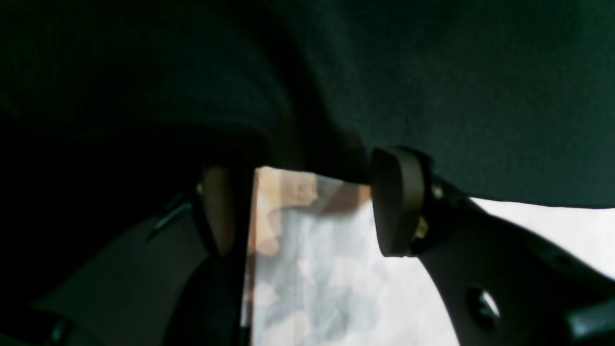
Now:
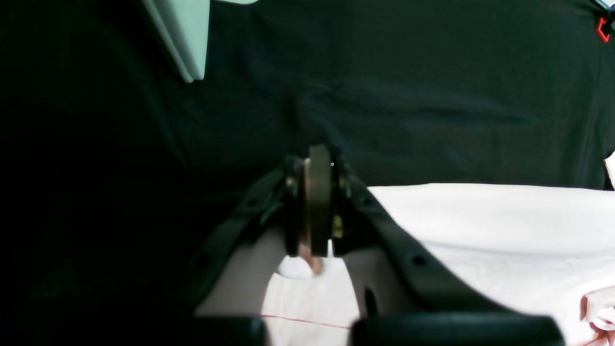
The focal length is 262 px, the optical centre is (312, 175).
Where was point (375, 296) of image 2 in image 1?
on the gripper
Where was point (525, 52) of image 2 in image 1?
out of view
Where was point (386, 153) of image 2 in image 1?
[528, 41]
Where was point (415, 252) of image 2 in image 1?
on the gripper
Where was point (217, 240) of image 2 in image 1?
on the gripper
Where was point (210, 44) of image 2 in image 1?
out of view
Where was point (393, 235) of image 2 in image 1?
on the gripper
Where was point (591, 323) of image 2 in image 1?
out of view
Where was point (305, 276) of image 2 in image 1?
[330, 293]
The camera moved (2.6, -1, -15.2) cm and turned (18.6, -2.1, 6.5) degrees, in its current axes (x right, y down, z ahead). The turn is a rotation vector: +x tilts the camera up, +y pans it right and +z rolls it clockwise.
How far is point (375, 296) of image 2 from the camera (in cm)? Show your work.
In image 1: it moves with the camera, so can't triangulate
Estimated depth: about 7.6 cm
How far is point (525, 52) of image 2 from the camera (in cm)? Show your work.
In image 1: out of view, so can't triangulate
Estimated depth: about 34.6 cm
